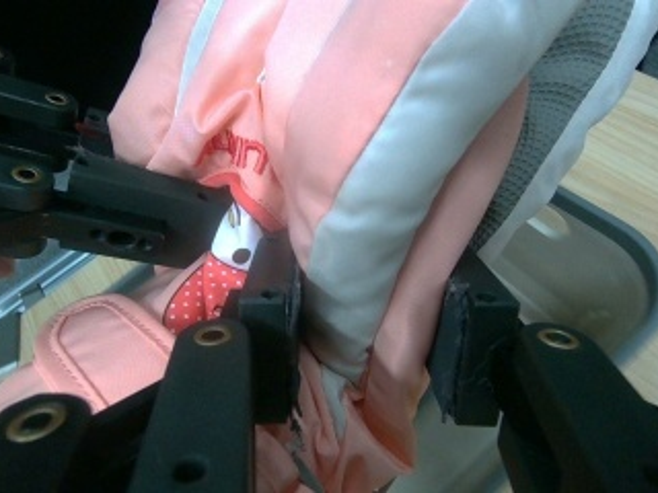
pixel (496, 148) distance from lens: 74 millimeters
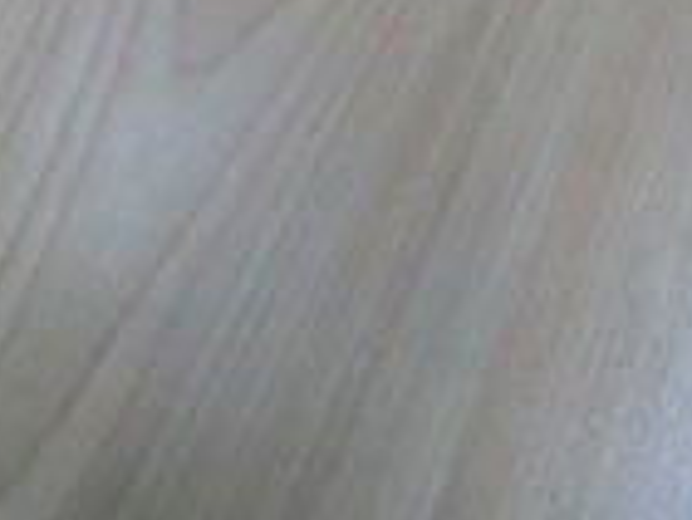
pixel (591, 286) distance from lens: 122 millimeters
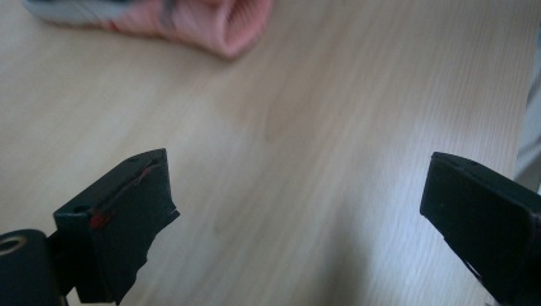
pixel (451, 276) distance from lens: 128 millimeters
